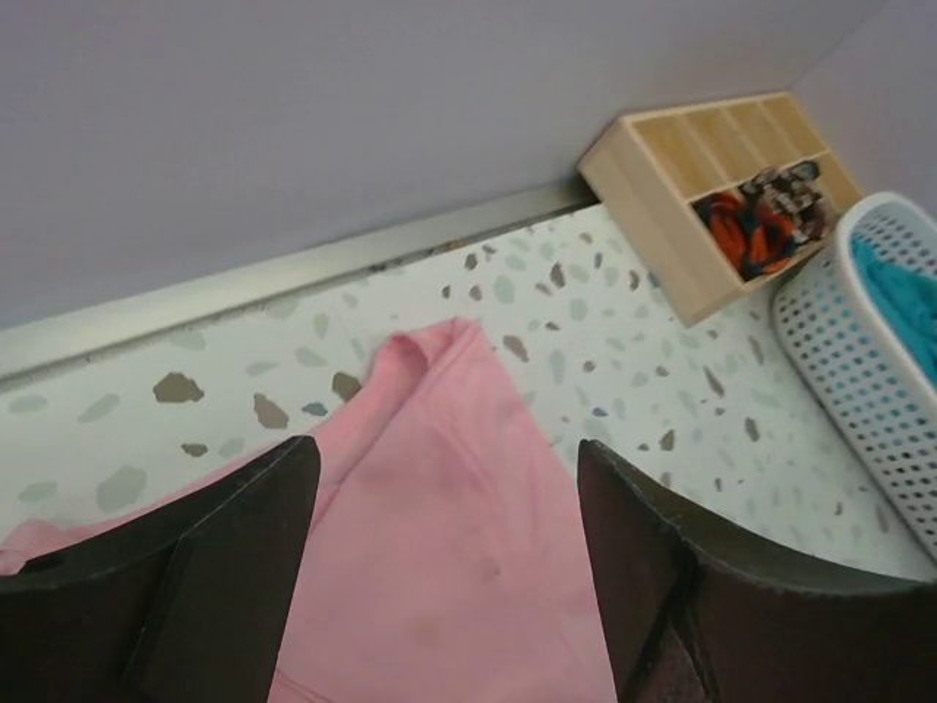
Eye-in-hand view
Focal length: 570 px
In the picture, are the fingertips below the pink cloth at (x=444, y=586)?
no
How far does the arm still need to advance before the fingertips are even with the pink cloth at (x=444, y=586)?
1.8 centimetres
